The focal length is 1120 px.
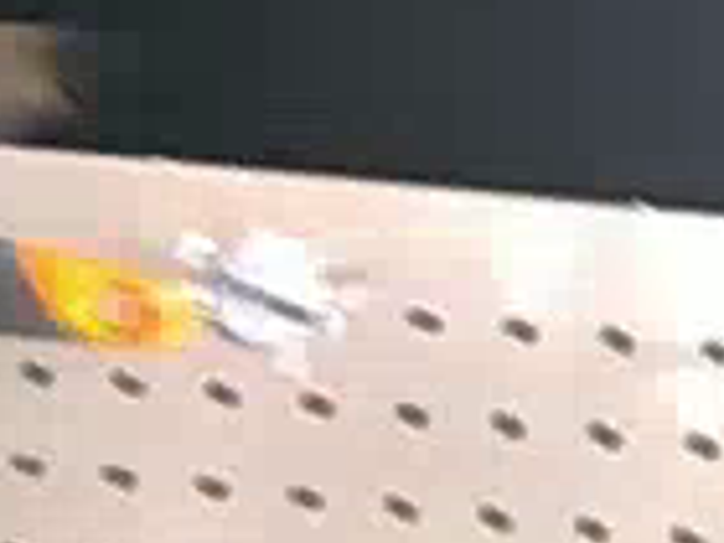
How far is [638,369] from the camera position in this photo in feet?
1.185

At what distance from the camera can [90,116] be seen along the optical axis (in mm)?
364

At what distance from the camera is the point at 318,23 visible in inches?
14.63

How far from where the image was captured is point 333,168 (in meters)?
0.372

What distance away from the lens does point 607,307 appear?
360 mm

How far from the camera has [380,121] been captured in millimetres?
374

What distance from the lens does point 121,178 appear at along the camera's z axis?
0.341 meters

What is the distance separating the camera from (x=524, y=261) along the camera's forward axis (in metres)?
0.357

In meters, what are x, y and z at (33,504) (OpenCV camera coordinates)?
(-0.103, 0.073, 0.337)

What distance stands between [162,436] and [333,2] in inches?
5.89

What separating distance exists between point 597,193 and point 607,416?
0.235ft

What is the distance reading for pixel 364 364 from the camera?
1.151 ft

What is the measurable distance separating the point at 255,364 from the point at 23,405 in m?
0.074

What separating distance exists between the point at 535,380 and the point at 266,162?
0.108 m

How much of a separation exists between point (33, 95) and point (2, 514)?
0.138 m

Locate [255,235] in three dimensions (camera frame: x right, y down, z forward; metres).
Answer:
(-0.034, -0.011, 0.347)

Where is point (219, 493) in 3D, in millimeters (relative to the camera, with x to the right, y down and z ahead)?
(-45, 70, 346)
